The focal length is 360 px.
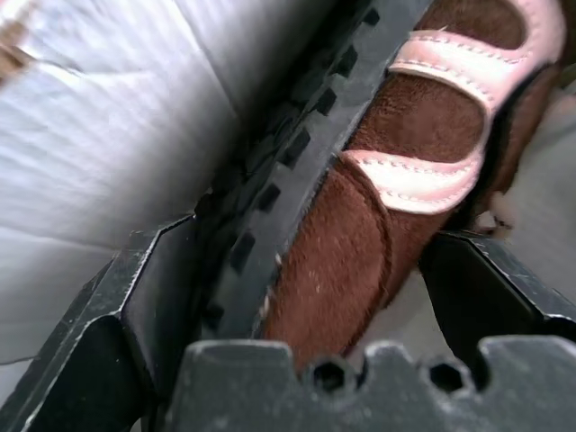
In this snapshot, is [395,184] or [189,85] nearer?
[395,184]

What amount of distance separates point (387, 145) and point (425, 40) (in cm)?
2.5

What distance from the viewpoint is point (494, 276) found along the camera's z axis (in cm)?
6.9

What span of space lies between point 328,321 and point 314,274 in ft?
0.038

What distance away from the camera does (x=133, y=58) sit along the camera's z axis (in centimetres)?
8.3

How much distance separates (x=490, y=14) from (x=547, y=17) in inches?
0.61

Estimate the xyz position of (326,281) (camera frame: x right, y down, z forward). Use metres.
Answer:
(0.009, 0.013, 0.073)

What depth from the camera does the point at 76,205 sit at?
100 mm

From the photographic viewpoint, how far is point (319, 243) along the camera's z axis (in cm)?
7.1

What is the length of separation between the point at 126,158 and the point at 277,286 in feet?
0.204

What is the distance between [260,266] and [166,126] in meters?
0.058

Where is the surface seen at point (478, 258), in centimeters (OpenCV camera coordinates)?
(4.0, 0.9, 7.2)

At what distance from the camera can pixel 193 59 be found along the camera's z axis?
9.4cm

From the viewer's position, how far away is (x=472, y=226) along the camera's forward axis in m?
0.095

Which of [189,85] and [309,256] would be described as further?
[189,85]

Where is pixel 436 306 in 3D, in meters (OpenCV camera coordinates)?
(0.037, 0.022, 0.086)

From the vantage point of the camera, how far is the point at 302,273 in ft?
0.230

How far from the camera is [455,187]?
81 mm

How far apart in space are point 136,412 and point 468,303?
0.228 feet

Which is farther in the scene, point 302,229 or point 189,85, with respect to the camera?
point 189,85

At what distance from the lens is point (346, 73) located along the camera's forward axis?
0.259 feet
